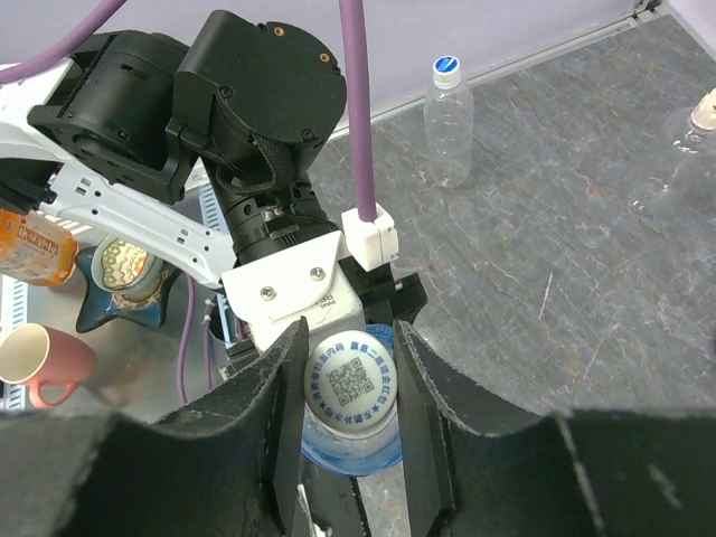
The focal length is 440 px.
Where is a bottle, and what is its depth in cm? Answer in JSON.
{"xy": [449, 111], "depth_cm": 53.3}
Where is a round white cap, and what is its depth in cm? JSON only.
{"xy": [351, 375], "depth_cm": 12.8}
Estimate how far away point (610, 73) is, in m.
0.693
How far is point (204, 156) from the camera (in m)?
0.224
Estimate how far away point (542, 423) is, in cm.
4.0
